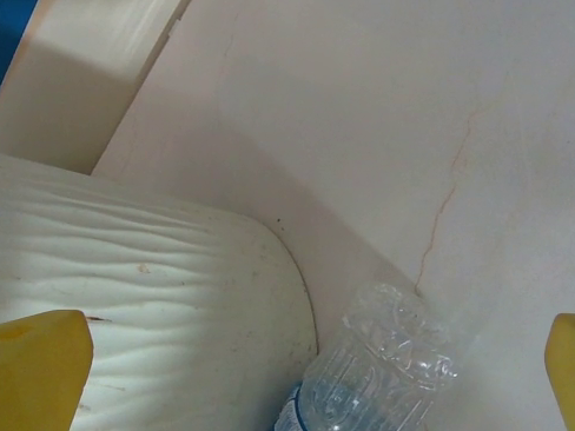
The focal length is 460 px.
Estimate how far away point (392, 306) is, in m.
0.234
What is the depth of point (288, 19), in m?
0.395
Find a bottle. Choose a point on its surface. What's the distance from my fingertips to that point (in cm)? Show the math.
Where the fingertips would meet: at (319, 335), depth: about 9.4 cm
Bottle: at (365, 393), depth: about 21.0 cm
Forward = object depth - fingertip depth = 21.0 - 9.4 = 11.6 cm
Right of the fingertips: about 2.3 cm
Down from the fingertips: about 6.8 cm
Straight-line distance = sqrt(forward^2 + right^2 + down^2) = sqrt(11.6^2 + 2.3^2 + 6.8^2) = 13.6 cm
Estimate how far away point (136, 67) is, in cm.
59.4
